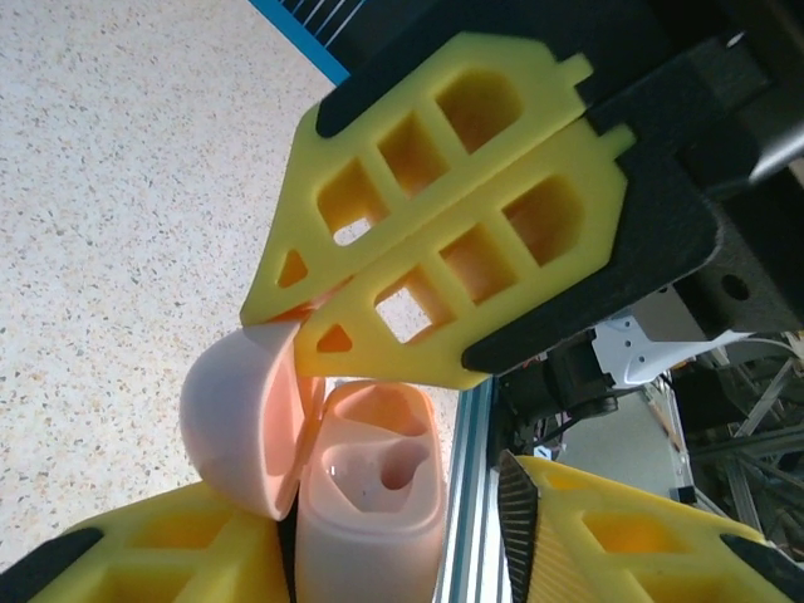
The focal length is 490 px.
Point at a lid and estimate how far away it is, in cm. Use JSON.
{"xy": [239, 402], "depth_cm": 6.1}
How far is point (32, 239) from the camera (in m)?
0.300
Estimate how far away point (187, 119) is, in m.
0.426
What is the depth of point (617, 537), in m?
0.070
